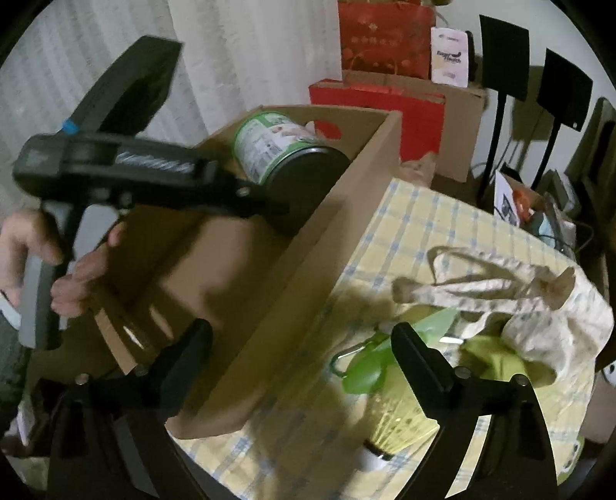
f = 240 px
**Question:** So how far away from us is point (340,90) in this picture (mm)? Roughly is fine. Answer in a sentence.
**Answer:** It's 441 mm away.

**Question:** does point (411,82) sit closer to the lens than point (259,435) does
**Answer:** no

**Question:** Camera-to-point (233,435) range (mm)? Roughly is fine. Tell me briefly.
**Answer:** 147 mm or so.

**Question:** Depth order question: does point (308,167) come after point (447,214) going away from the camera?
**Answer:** no

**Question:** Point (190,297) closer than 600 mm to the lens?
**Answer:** yes

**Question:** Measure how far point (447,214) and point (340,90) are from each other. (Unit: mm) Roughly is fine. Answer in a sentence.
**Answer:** They're about 389 mm apart.

